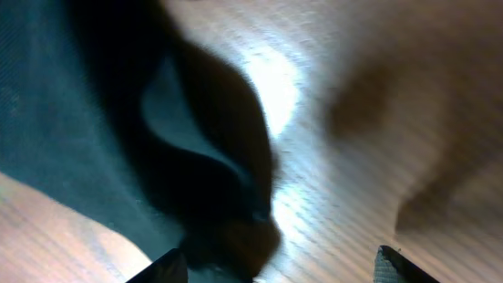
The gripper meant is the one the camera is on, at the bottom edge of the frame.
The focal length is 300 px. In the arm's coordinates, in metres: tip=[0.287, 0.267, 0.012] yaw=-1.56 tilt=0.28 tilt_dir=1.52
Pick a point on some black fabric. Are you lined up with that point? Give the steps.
Black fabric: at (77, 49)
Spot straight below the gripper: (297, 225)
Offset right in the image ~ -0.070 m
Offset up in the image ~ 0.065 m
Image right, in the arm's axes = (cos(yaw), sin(yaw)) = (cos(-1.56), sin(-1.56)) = (0.011, -1.000)
Image up, in the arm's axes = (-sin(yaw), cos(yaw)) = (1.000, 0.011)
Move = offset right * image right + offset up * image up = -0.070 * (0.011, -1.000) + 0.065 * (1.000, 0.011) = (0.064, 0.071) m
New position = tip + move = (0.287, 0.267) + (0.064, 0.071) = (0.351, 0.338) m
Distance to move = sqrt(0.064**2 + 0.071**2) = 0.096 m
Lined up (within 0.02 m)? 0.096 >= 0.02, so no
